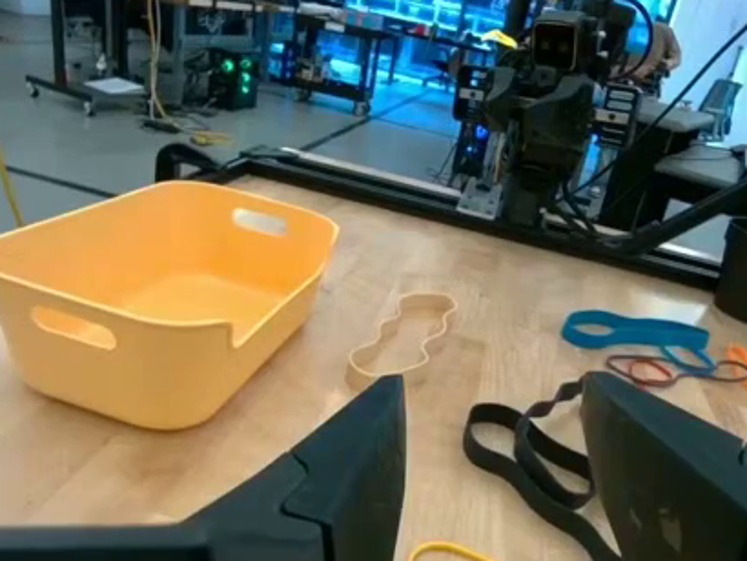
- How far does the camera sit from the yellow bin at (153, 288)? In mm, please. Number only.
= 440
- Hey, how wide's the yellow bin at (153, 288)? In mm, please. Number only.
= 209
